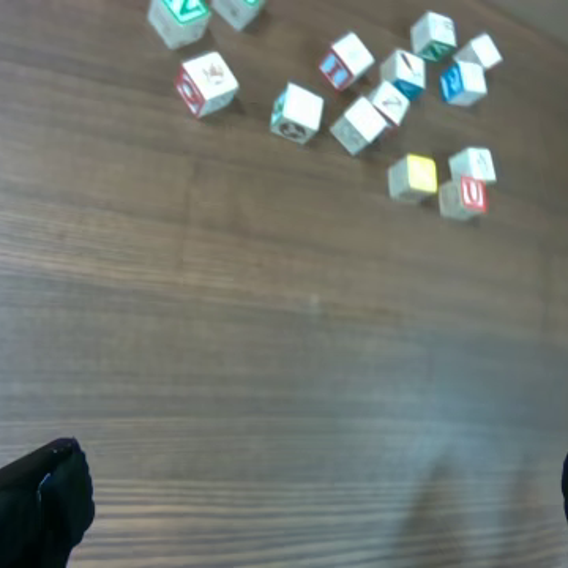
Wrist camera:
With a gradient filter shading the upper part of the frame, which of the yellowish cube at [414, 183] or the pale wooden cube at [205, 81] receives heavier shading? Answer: the pale wooden cube
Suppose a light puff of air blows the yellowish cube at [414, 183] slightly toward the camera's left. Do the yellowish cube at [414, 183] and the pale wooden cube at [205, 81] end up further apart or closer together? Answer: closer together
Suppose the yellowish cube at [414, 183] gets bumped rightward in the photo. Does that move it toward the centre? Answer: no
